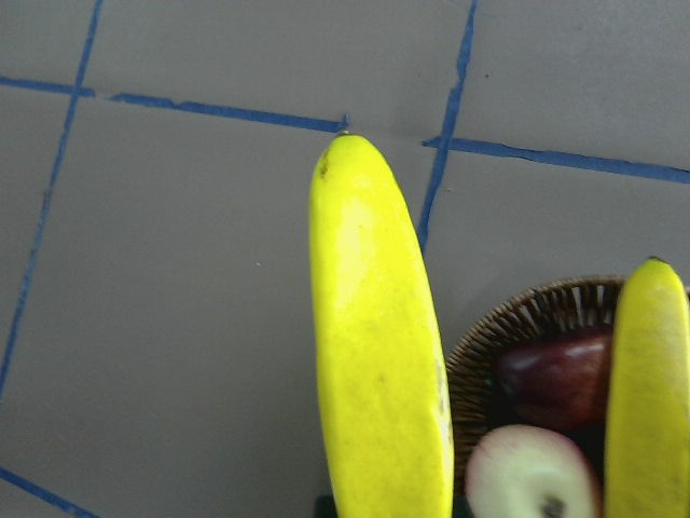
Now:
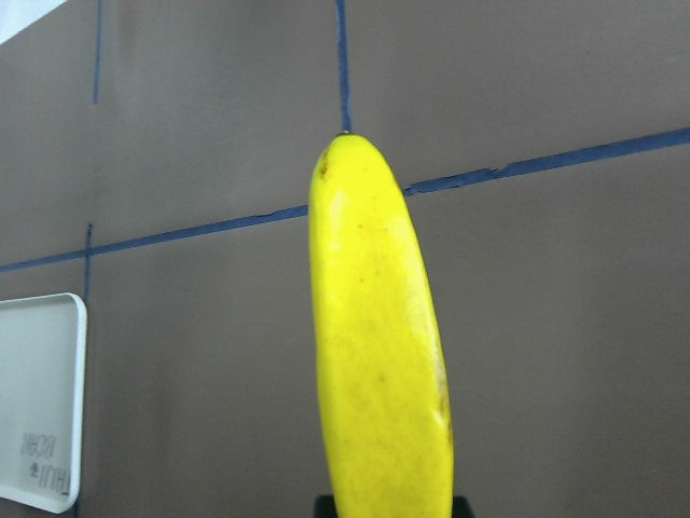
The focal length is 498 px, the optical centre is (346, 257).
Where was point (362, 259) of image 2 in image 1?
moved
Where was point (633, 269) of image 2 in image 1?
[227, 202]
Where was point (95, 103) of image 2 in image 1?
out of view
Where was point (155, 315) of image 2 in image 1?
out of view
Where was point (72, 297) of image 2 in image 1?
out of view
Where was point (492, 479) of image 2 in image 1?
[103, 323]
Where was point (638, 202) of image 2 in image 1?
[246, 157]
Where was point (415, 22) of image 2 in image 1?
out of view
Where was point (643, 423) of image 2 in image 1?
[197, 303]
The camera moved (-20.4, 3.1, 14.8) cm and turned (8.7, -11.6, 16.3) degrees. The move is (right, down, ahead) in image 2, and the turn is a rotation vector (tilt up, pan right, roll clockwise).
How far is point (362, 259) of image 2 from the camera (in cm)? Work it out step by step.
Match in image 1: it moved, so can't triangulate
Depth: about 14.1 cm
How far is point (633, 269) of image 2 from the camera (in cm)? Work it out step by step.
Match in image 1: (227, 202)
Lens distortion: small
Without the rotation = (227, 202) rotated by (-8.7, 11.6, -16.3) degrees = (329, 298)
Disparity in x = 329 - 633 = -304 px
Pixels from centre = 329 - 346 = -17 px
Depth = (focal length * move right - pixels from centre * move ahead) / disparity = (498 * (-20.4) - (-17) * 14.8) / (-304) = (-10159.2 - (-251.6)) / (-304) = -9907.6 / (-304) = 32.6 cm
